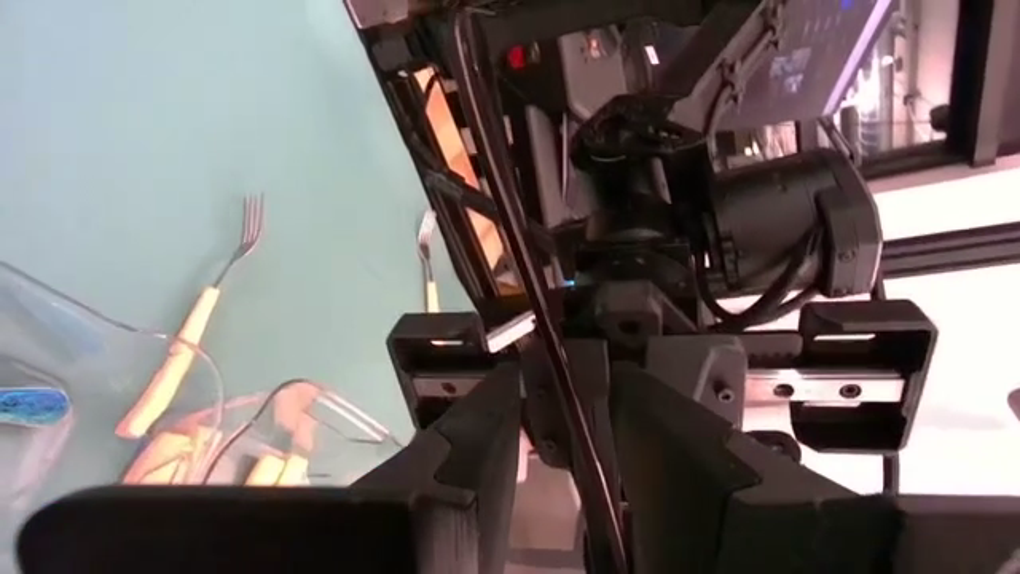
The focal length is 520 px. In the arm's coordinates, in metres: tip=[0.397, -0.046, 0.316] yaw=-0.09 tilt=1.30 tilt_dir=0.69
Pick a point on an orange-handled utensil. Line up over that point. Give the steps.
Orange-handled utensil: at (150, 407)
Spot straight below the gripper: left of the picture
Offset right in the picture ≈ 0.117 m
Offset up in the picture ≈ 0.035 m
Picture right, in the arm's axes = (cos(yaw), sin(yaw)) = (cos(-0.09), sin(-0.09)) = (0.996, -0.090)
Picture up, in the arm's axes = (-sin(yaw), cos(yaw)) = (0.090, 0.996)
Move = offset right * picture right + offset up * picture up = 0.117 * (0.996, -0.090) + 0.035 * (0.090, 0.996) = (0.120, 0.024) m
Goal = tip + move = (0.397, -0.046) + (0.120, 0.024) = (0.517, -0.022) m
Length of the move = sqrt(0.120^2 + 0.024^2) = 0.122 m
Lined up to begin with (within 0.02 m)? 0.122 >= 0.02, so no
